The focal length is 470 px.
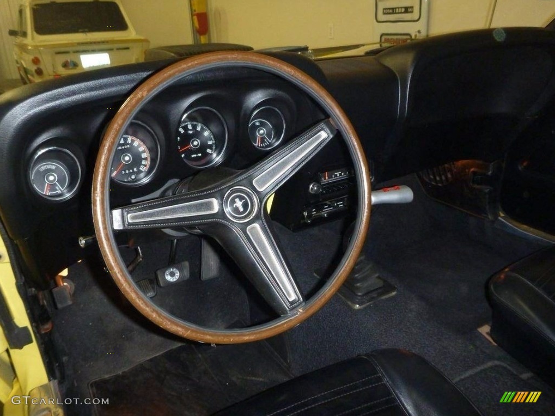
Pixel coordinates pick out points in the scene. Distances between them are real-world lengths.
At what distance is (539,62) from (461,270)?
0.94 meters

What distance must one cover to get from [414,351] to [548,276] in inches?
18.5

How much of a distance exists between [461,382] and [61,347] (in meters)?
1.43

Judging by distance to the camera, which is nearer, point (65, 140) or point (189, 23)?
point (65, 140)

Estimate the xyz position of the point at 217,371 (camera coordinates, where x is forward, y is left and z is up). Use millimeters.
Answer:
(1784, 231, -622)

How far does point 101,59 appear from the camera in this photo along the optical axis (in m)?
6.23

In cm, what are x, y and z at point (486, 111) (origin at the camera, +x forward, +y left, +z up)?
(180, -80, 37)

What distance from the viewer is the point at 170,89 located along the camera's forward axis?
45.3 inches

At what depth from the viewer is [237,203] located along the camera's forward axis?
3.38 ft

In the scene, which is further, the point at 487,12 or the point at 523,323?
the point at 487,12

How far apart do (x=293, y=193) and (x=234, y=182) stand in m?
0.66

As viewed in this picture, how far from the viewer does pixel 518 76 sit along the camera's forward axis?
67.5 inches

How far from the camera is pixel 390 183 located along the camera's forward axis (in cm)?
231

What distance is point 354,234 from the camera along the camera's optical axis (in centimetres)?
107

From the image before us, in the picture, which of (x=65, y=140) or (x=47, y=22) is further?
(x=47, y=22)

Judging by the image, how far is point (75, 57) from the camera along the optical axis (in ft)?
19.9

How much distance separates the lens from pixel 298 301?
1.05m

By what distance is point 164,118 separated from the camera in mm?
1191

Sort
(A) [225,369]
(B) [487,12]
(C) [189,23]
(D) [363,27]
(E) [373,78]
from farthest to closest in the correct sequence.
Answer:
(C) [189,23], (D) [363,27], (B) [487,12], (A) [225,369], (E) [373,78]

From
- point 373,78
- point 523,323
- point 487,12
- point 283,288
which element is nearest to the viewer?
point 283,288

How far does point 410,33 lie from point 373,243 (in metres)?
1.95

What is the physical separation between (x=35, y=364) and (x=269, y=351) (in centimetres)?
82

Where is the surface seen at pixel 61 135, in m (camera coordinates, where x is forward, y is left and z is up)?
(1.08, 0.50, 0.17)
